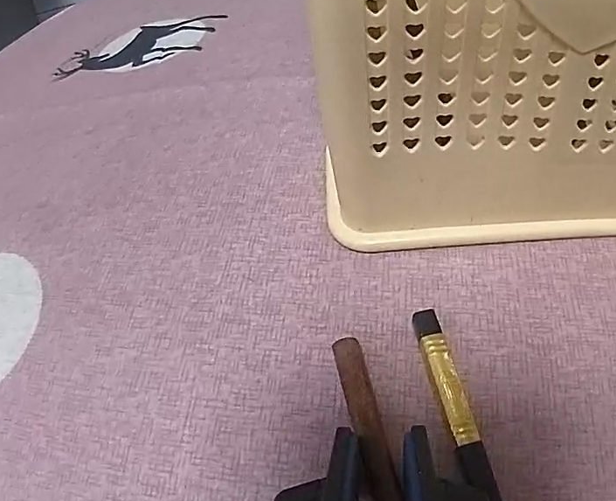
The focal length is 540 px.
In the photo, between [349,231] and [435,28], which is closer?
[435,28]

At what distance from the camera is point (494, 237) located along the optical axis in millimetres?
163

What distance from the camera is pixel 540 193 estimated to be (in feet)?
0.499

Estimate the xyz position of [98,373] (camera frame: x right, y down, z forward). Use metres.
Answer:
(-0.065, 0.036, 0.152)

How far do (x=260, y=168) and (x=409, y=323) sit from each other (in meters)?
0.090

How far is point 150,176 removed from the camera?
213 mm

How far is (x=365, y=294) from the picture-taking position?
159 mm

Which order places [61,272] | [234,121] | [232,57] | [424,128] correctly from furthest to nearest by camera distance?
[232,57], [234,121], [61,272], [424,128]

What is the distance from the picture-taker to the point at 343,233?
17.0cm

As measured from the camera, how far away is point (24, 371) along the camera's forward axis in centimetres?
15.6

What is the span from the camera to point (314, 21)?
11.7 cm

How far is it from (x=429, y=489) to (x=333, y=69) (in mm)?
96

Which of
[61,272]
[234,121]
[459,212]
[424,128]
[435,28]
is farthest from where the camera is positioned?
[234,121]

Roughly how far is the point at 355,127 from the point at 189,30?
22.2cm

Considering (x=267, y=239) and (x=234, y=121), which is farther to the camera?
(x=234, y=121)

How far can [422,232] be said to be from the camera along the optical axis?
16.5 cm

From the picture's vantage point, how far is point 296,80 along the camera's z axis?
0.811 ft

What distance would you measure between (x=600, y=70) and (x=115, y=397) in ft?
0.524

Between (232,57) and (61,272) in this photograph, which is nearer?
(61,272)

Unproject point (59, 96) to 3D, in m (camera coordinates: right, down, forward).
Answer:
(-0.146, -0.091, 0.281)

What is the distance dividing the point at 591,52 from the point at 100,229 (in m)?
0.174

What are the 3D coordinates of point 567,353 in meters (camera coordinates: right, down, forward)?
(0.072, 0.028, 0.135)

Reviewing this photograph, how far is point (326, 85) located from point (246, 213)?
6.9cm
